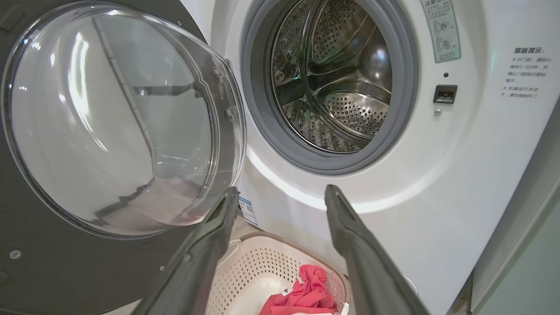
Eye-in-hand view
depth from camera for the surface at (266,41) roughly 430 millimeters
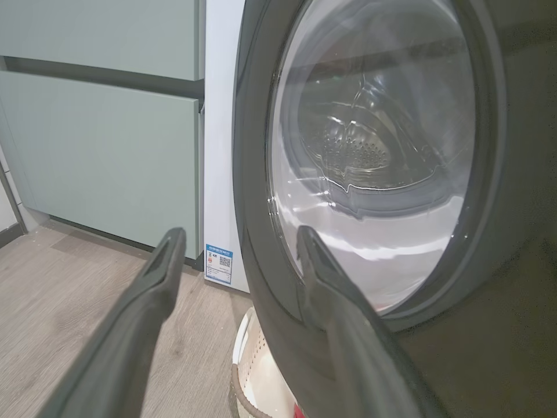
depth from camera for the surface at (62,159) roughly 632 millimeters
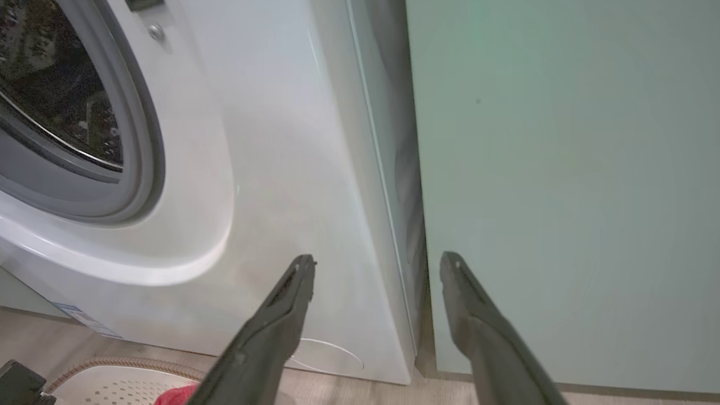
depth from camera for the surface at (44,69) roughly 436 millimeters
